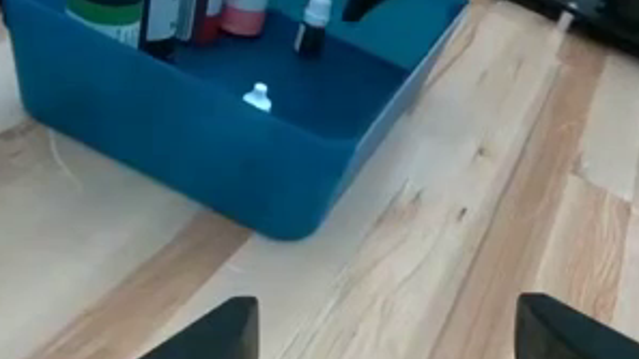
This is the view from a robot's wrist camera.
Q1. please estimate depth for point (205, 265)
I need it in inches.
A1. around 12.3 in

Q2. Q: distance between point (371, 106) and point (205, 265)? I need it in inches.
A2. around 7.8 in

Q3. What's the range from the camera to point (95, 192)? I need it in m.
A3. around 0.329 m

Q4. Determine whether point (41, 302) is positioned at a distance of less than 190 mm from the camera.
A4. nope

